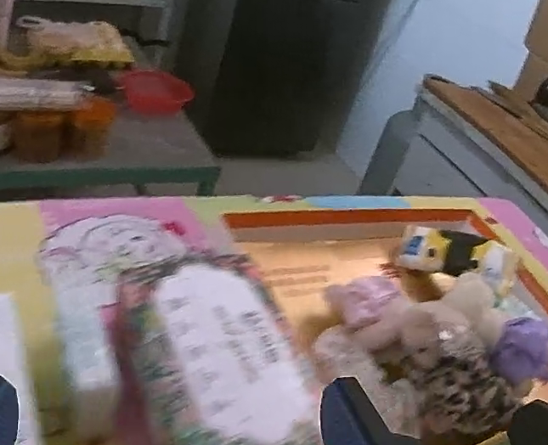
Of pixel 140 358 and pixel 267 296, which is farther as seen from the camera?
pixel 267 296

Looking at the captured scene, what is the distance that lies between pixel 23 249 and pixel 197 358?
17.6cm

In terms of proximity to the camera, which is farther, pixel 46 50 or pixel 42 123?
pixel 46 50

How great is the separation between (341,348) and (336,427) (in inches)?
8.37

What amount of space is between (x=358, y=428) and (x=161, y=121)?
114.4 cm

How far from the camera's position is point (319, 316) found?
374 millimetres

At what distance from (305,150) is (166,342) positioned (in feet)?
7.264

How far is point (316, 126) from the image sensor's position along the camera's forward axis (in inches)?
93.19

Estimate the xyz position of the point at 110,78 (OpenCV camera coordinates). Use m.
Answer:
(-0.397, -0.365, 1.232)

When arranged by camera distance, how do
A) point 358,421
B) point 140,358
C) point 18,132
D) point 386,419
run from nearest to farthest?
point 358,421 → point 140,358 → point 386,419 → point 18,132

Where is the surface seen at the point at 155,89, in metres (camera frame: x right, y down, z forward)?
(-0.280, -0.324, 1.220)

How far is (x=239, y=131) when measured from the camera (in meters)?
2.182

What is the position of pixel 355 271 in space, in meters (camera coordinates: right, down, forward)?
(0.068, 0.040, 0.434)

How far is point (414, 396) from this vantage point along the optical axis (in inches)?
11.84

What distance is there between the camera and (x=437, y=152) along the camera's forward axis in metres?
1.331

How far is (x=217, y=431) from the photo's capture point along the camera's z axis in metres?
0.215

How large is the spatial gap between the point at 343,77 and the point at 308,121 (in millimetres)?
255

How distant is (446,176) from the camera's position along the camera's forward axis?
4.288ft

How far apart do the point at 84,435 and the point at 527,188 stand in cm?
106.4

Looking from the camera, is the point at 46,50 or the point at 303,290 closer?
the point at 303,290

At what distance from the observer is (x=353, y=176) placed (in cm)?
243.7

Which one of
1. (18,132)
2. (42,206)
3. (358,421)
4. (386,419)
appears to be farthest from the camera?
(18,132)

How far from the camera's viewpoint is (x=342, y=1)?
1.993m
